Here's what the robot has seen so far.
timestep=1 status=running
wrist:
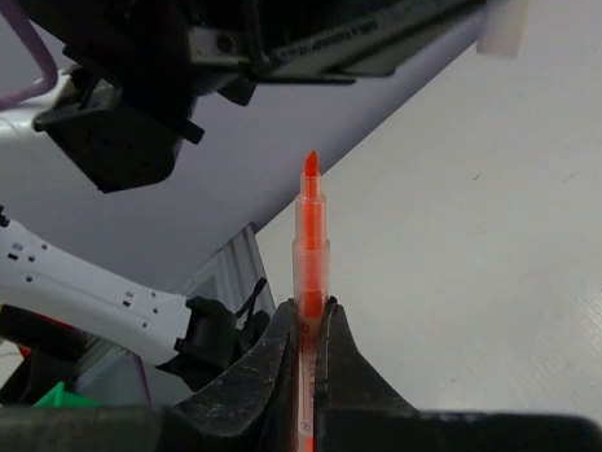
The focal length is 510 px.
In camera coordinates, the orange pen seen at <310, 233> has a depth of 13.1 cm.
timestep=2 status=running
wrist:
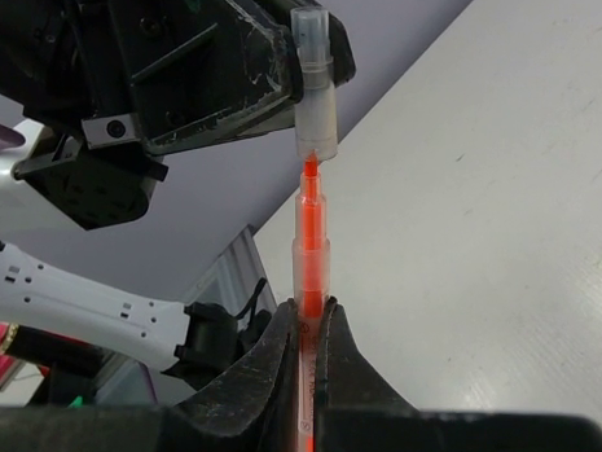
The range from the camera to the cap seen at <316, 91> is 11.4 cm.
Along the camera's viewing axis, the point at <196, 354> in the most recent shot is 53.2 cm out.
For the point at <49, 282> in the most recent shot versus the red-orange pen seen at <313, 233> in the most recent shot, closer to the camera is the red-orange pen seen at <313, 233> in the most recent shot.
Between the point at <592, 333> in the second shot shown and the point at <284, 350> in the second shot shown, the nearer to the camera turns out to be the point at <284, 350> in the second shot shown.
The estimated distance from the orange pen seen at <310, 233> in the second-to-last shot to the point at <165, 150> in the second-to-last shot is 17.6 cm.
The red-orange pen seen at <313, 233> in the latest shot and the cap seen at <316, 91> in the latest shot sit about 3.7 cm from each other.
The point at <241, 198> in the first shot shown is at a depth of 82.5 cm.
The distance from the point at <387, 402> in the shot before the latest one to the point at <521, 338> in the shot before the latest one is 41.8 cm.
